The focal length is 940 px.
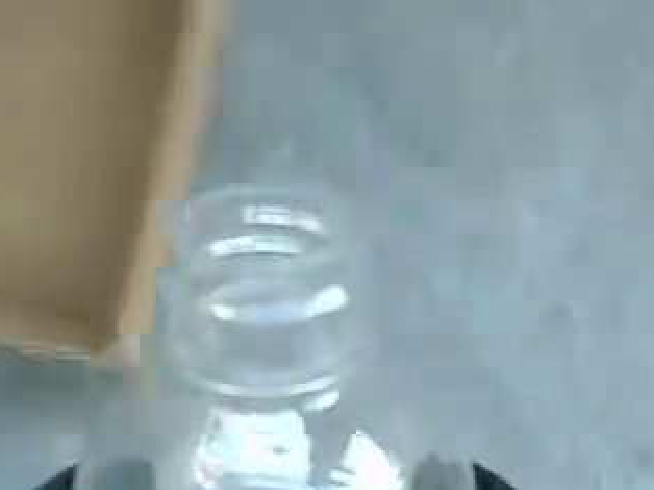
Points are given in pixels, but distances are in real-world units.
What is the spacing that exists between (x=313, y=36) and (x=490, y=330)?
88 millimetres

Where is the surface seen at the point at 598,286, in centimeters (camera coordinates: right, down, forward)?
(7.1, 1.1, 24.6)

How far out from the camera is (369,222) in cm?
24.1

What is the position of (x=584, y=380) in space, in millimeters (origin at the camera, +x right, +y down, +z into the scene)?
(68, 36, 247)

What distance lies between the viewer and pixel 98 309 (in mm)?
233

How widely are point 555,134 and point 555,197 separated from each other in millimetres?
16

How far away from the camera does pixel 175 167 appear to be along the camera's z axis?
0.642ft

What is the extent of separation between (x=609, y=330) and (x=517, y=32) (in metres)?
0.080

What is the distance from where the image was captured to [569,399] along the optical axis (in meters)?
0.247

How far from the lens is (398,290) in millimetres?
241

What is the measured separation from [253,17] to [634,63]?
98 millimetres

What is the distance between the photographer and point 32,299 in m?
0.232

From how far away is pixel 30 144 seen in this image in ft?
0.763

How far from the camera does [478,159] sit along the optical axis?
243 millimetres

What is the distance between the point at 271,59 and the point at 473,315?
3.28 inches

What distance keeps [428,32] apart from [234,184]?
0.204ft

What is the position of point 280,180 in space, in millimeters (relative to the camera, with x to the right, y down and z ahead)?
(-12, -16, 238)

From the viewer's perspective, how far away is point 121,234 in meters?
0.234
